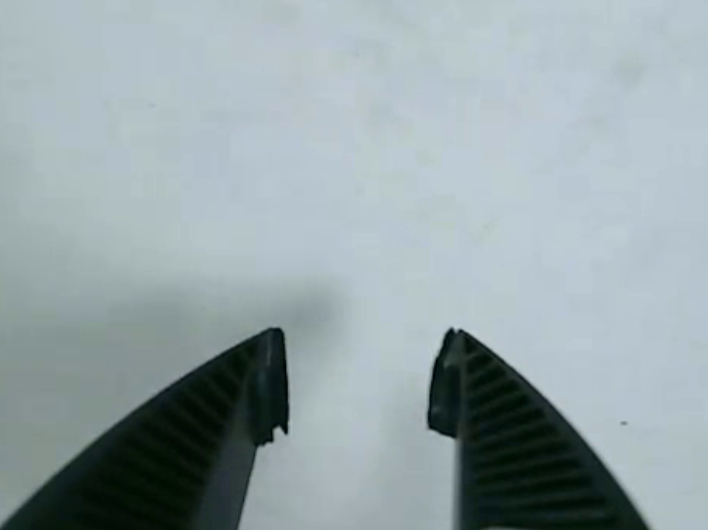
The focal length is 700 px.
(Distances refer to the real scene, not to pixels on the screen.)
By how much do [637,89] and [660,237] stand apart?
0.03m

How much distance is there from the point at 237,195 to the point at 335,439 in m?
0.06

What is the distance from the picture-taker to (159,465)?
93 mm

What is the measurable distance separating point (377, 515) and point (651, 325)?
0.07 m

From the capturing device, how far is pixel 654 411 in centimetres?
16.2

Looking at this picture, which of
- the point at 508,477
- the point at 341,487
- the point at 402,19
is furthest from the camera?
the point at 341,487

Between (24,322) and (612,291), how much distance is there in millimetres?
123

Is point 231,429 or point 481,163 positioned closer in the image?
point 231,429

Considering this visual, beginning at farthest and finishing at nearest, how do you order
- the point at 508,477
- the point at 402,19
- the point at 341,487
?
the point at 341,487, the point at 402,19, the point at 508,477

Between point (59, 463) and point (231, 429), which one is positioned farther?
point (59, 463)

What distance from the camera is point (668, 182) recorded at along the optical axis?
0.15 meters

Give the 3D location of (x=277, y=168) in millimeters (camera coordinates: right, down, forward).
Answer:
(-15, -19, 138)

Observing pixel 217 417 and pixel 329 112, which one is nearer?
pixel 217 417

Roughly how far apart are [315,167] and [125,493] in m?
0.07

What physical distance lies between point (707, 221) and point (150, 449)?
4.71 inches

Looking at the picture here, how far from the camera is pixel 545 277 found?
0.15m

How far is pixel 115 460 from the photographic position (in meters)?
0.09

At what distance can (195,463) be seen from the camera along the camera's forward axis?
0.09 m

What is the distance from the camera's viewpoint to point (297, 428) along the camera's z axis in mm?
157

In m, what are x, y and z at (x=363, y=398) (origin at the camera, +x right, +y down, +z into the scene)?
(0.002, 0.029, 0.155)

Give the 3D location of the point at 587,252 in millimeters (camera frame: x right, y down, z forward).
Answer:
(49, -3, 149)

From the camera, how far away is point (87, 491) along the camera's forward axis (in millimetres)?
87

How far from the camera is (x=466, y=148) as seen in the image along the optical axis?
0.14 metres
